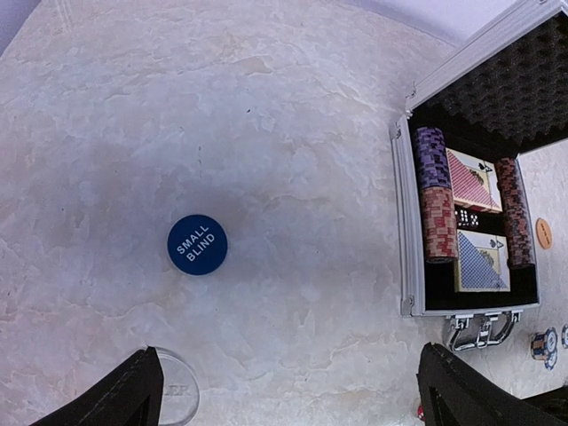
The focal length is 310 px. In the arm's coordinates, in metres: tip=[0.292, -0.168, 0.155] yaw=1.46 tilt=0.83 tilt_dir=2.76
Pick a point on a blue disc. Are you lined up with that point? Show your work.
Blue disc: at (198, 244)
Where the gripper would land if lowered straight down: (234, 340)
Error right in the picture ~ -0.030 m
Error up in the picture ~ 0.075 m
Picture right, in the arm's axes = (cos(yaw), sin(yaw)) = (cos(1.46), sin(1.46)) = (0.111, 0.994)
Picture up, in the arm's axes = (-sin(yaw), cos(yaw)) = (-0.994, 0.111)
Move = error right * picture right + error up * picture up = -0.030 * (0.111, 0.994) + 0.075 * (-0.994, 0.111) = (-0.078, -0.021) m
Goal = tip + move = (0.292, -0.168) + (-0.078, -0.021) = (0.214, -0.189) m
Distance to move = sqrt((-0.078)**2 + (-0.021)**2) = 0.081 m
Lined up (within 0.02 m)? 0.081 >= 0.02, so no
